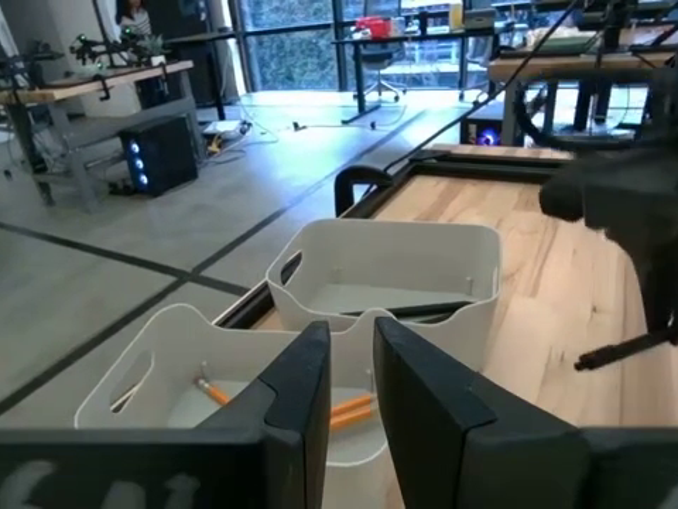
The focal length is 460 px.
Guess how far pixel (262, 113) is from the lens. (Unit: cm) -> Maybe 546.7 cm.
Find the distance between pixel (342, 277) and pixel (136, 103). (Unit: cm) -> Roughly 362.7 cm.
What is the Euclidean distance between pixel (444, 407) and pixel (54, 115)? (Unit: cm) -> I get 365.5 cm.
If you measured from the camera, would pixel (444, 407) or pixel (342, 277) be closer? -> Pixel (444, 407).
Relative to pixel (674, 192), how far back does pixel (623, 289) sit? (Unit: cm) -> Looks like 24.5 cm.
